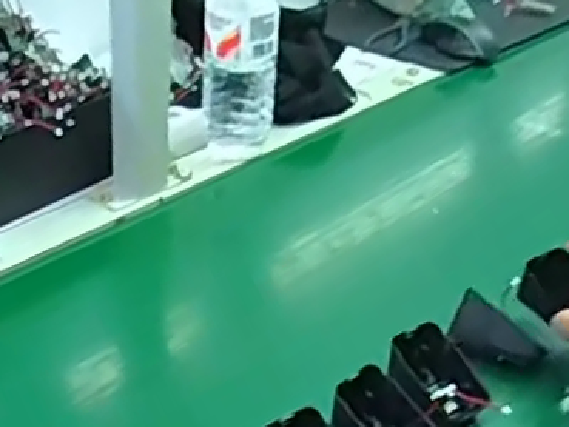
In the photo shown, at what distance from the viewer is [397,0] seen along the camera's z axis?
137.6 cm

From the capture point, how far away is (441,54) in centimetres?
122.1

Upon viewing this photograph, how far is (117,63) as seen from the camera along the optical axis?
77.3cm

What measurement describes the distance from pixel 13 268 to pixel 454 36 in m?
0.731

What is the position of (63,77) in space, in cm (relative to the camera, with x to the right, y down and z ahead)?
(-19.9, -12.3, 79.4)

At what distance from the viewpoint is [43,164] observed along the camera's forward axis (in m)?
0.732

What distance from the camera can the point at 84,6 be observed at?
2.923 ft

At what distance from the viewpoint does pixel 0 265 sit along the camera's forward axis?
2.361 ft

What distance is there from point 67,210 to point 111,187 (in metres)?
0.049

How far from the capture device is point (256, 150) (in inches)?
36.03

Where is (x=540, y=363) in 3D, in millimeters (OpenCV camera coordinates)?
(181, 107, 651)

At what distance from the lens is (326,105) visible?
1.015 meters

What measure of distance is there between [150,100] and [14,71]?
0.122 meters

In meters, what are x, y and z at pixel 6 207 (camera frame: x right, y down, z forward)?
(-0.233, -0.005, 0.729)

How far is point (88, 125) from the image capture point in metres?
0.794

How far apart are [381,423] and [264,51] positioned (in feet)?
1.362

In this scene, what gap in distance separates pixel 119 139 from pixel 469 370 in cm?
37.9
